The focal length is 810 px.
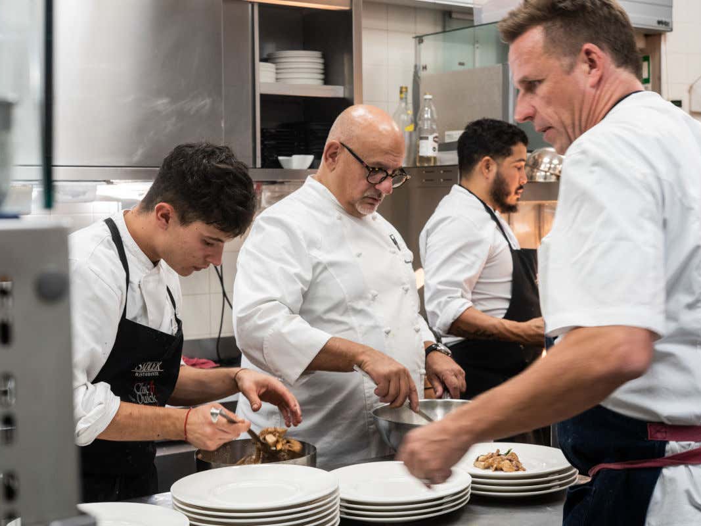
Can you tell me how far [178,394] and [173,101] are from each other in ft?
5.15

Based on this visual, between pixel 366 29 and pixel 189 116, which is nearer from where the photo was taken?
pixel 189 116

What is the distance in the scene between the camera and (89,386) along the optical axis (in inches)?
67.1

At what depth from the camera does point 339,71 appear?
151 inches

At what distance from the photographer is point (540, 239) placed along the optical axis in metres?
5.09

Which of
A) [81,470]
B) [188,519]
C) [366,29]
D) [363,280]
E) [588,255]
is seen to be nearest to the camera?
[588,255]

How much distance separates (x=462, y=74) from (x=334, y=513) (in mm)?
3348

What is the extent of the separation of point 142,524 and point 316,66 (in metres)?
2.76

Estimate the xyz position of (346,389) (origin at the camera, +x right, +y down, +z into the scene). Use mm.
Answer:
(-12, 382, 2453)

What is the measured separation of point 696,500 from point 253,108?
8.96ft

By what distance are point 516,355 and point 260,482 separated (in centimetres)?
210

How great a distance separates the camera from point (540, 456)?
6.17 ft

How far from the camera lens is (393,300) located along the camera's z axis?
2.58 metres

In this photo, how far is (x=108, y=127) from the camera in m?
3.28

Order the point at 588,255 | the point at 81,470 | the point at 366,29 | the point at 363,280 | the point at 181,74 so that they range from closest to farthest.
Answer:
the point at 588,255, the point at 81,470, the point at 363,280, the point at 181,74, the point at 366,29

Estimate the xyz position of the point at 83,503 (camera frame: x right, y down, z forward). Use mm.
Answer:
(-598, 537, 1820)

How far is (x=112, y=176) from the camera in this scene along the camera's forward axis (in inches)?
129

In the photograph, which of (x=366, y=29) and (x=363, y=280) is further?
(x=366, y=29)

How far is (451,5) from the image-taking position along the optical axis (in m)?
4.45

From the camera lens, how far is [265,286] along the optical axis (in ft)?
7.59

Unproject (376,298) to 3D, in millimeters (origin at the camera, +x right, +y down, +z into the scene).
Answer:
(82, 112, 2533)

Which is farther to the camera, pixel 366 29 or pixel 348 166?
pixel 366 29

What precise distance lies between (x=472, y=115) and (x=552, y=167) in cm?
54
